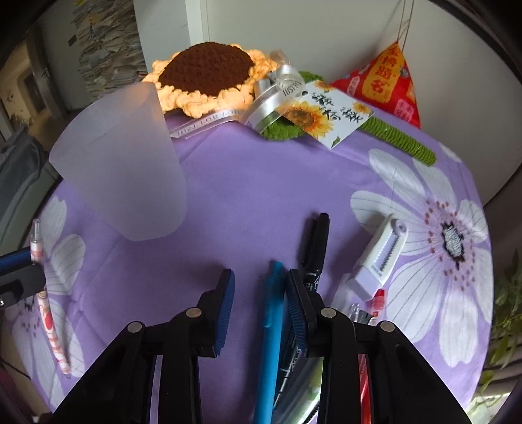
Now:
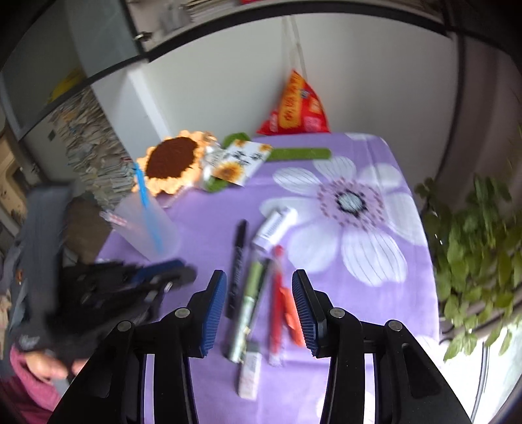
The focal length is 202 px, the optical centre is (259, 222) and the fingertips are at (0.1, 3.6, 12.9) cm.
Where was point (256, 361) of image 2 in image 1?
out of view
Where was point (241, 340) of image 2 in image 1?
out of view
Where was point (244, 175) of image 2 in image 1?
[331, 132]
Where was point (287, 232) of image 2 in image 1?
[394, 266]
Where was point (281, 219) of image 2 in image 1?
[396, 245]
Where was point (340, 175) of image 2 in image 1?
[444, 198]
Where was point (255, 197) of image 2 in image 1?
[343, 178]
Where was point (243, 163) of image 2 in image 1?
[330, 115]
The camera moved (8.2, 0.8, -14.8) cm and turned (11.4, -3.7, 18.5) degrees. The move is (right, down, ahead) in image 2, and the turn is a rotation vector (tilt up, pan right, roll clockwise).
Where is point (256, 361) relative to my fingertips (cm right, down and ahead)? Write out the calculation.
Match in image 1: out of view, so can't triangulate
Estimated depth ≈ 16.5 cm
Right of the camera ≈ -0.3 cm
Down from the camera ≈ 13.7 cm
From the fingertips = (right, down, depth) - fingertips = (-0.3, 13.7, 16.5) - (0.1, 3.6, 12.9) = (-0.4, 10.1, 3.6) cm
Between the fingers? no
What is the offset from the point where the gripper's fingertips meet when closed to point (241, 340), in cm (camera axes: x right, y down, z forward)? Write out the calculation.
Match in image 1: out of view, so can't triangulate
Estimated depth ≈ 18.1 cm
Right of the camera ≈ -1.8 cm
Down from the camera ≈ 12.1 cm
From the fingertips = (right, down, depth) - fingertips = (-1.8, 12.1, 18.1) - (0.1, 3.6, 12.9) = (-1.9, 8.5, 5.2) cm
Between the fingers? no
